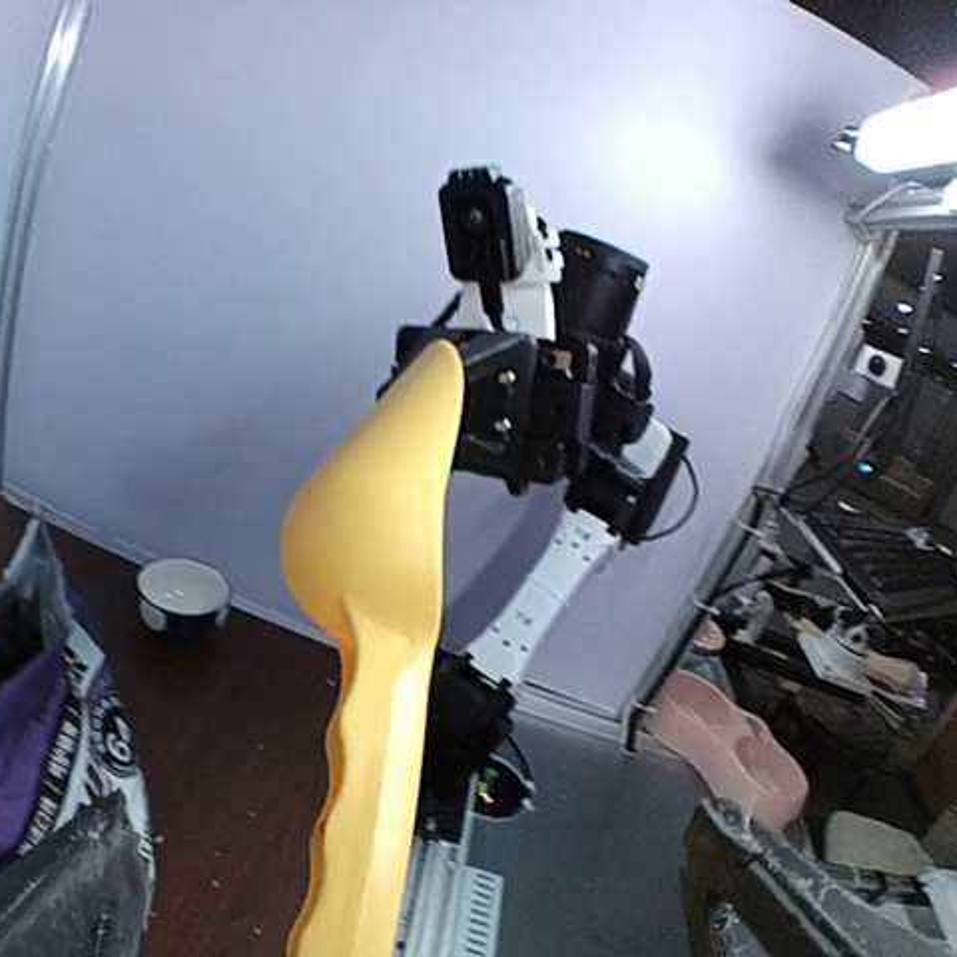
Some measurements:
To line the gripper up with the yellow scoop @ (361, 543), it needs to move 1.5cm left.
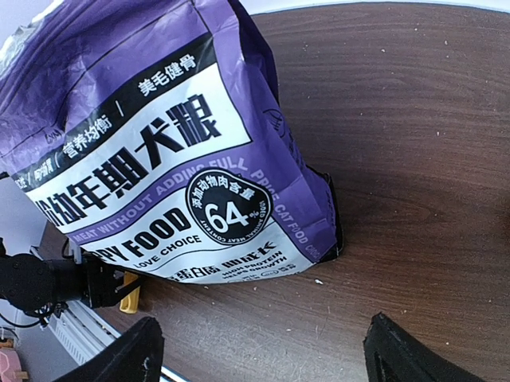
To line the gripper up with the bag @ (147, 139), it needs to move 6.3cm left.
